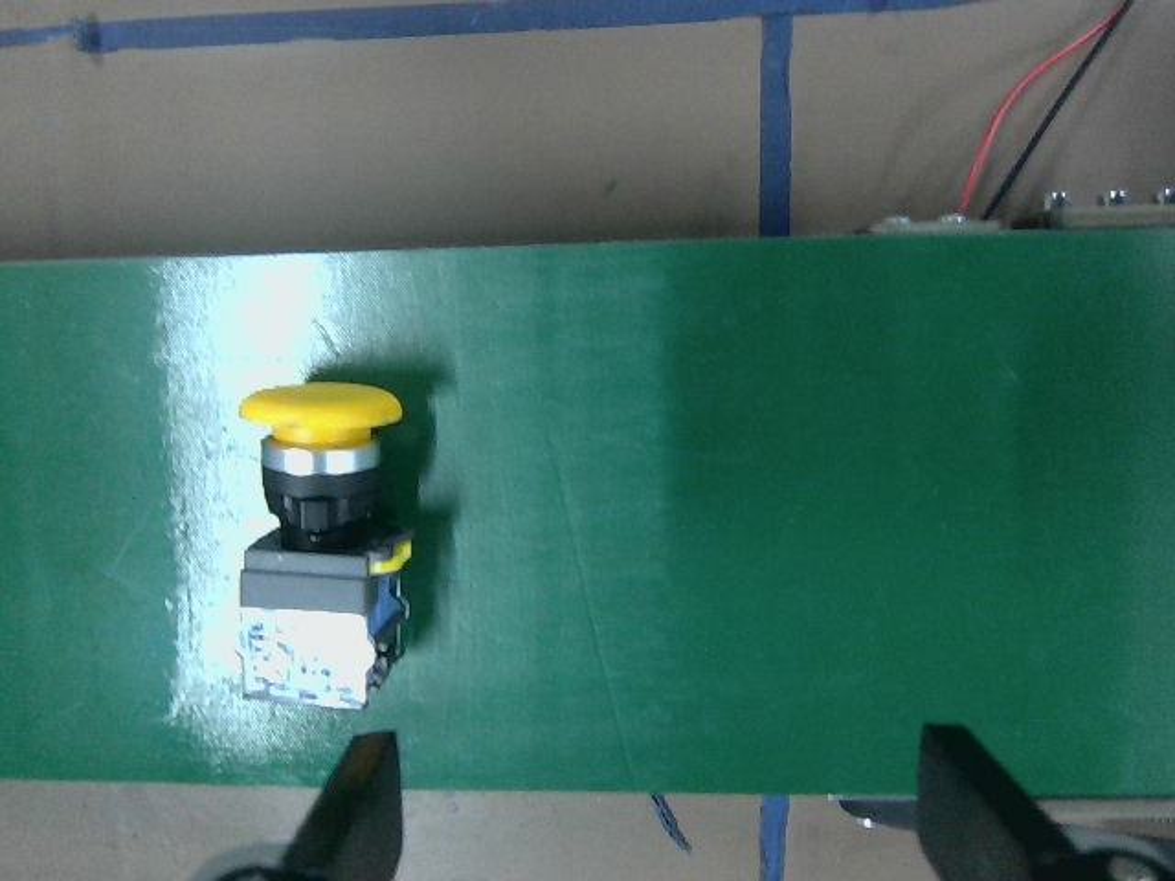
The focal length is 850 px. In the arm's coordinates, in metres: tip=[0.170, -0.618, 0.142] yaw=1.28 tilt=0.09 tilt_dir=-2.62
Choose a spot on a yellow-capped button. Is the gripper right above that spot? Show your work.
Yellow-capped button: pixel (318, 531)
Going straight down, the gripper lands at: (652, 636)
Offset right in the picture: about -0.083 m
Offset up in the picture: about 0.034 m
Picture right, in the arm's axes = (cos(yaw), sin(yaw)) = (cos(1.28), sin(1.28)) = (0.287, 0.958)
Picture up, in the arm's axes = (-sin(yaw), cos(yaw)) = (-0.958, 0.287)
Move = offset right * picture right + offset up * picture up = -0.083 * (0.287, 0.958) + 0.034 * (-0.958, 0.287) = (-0.056, -0.070) m
Goal = tip + move = (0.170, -0.618) + (-0.056, -0.070) = (0.114, -0.688) m
Distance to move = sqrt((-0.056)^2 + (-0.070)^2) = 0.090 m
Lined up (within 0.02 m)? 0.090 >= 0.02, so no
